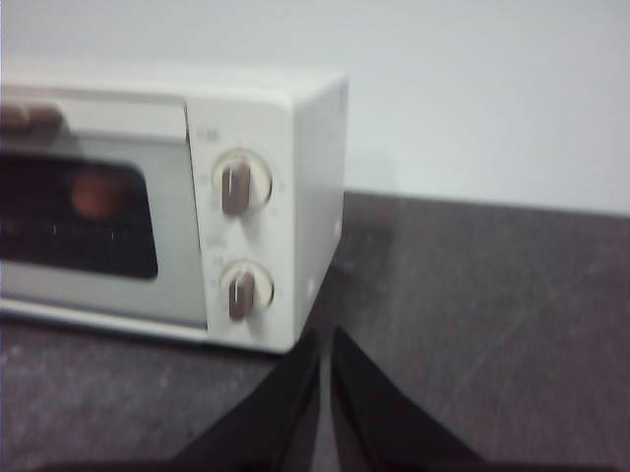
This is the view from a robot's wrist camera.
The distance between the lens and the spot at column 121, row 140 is 11 in.
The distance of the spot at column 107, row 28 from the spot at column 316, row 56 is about 13 in.
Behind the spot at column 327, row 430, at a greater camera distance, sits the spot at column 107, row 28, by 16 in.
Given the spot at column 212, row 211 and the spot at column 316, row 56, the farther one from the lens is the spot at column 316, row 56.
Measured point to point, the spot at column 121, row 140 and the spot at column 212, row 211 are 3 in apart.
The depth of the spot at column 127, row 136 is 11 in.
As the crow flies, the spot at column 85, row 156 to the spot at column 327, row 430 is 9 in.
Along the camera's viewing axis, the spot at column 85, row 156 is 11 in out.
